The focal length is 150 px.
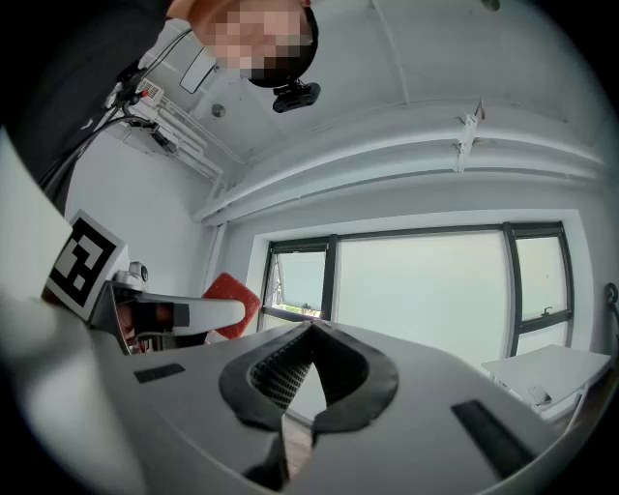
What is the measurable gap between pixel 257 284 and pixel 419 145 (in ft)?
6.301

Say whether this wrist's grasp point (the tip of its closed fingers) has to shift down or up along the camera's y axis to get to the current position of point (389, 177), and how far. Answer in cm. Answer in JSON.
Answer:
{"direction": "up", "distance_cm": 54.3}

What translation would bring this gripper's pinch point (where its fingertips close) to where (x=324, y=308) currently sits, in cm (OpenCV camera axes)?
(12.1, 51.2, 116.4)

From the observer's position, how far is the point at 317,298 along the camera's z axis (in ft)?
4.853

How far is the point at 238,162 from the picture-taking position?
7.094 ft

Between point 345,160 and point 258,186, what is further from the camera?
point 258,186

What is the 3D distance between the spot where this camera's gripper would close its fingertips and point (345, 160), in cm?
100.5

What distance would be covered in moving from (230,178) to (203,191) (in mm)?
480

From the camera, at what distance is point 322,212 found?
1.259m

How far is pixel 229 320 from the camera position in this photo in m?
0.126

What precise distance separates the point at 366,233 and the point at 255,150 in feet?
6.755

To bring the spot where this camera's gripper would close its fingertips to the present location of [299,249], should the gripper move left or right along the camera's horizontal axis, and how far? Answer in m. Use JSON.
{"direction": "left", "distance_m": 0.133}

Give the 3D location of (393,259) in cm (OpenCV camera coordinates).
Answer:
(70.3, 11.0, 117.2)

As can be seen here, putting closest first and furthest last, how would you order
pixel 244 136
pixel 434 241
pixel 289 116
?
pixel 434 241, pixel 289 116, pixel 244 136

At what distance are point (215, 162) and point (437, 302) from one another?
3201mm

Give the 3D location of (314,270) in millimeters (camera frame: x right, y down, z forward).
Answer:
(32, 253, 1565)

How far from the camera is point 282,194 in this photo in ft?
3.783

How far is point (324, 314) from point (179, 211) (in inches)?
89.65

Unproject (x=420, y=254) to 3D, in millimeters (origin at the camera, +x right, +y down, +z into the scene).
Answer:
(908, 66, 1066)

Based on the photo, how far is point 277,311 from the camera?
59.72 inches

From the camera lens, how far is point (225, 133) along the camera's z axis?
1635 mm

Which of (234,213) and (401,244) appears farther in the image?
(234,213)

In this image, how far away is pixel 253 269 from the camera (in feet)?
5.301

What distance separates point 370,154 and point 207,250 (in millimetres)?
2293

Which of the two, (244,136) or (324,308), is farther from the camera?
(244,136)

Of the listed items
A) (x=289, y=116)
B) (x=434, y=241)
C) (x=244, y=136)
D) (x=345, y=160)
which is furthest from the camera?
(x=244, y=136)

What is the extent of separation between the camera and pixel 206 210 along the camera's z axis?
1.532m
